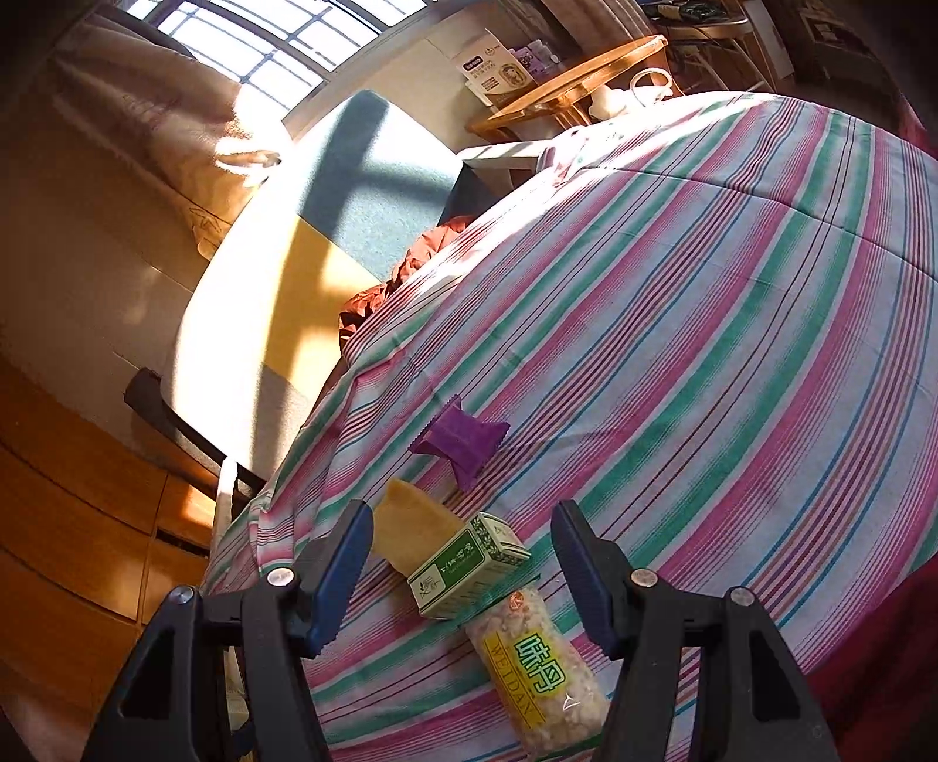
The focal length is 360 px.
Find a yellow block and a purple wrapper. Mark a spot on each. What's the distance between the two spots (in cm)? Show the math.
Yellow block: pixel (411, 528), depth ≈ 23.9 cm
Purple wrapper: pixel (464, 439), depth ≈ 25.1 cm
Offset across the image ≈ 7.1 cm
Depth offset = 25.1 − 23.9 = 1.2 cm
Total distance = √(offset across the image² + depth offset²) = √(7.1² + 1.2²) = 7.2 cm
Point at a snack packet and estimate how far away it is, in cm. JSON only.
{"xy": [537, 663], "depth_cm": 14.1}
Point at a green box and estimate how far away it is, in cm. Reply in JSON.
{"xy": [469, 563], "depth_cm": 19.2}
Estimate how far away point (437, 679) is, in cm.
19.2
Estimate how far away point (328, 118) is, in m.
0.650
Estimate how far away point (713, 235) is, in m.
0.206
